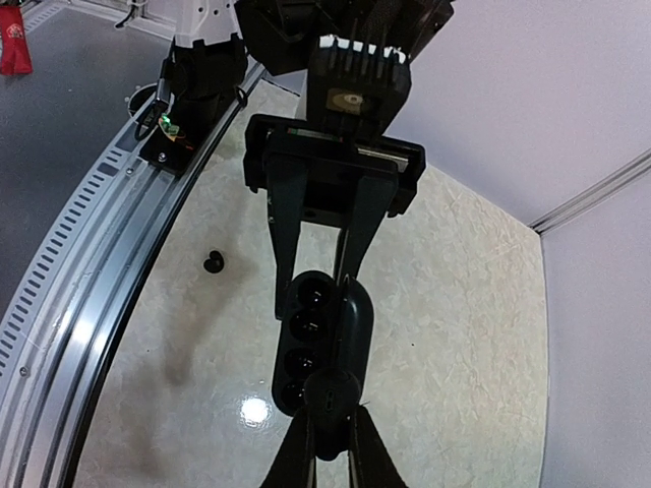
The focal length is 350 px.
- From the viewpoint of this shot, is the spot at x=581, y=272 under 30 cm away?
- No.
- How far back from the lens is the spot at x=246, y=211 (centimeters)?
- ~44.2 cm.
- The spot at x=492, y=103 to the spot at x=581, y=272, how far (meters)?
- ~0.400 m.
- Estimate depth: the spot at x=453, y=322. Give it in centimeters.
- ~50.6 cm.
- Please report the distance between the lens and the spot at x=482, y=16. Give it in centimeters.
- ~42.0 cm.
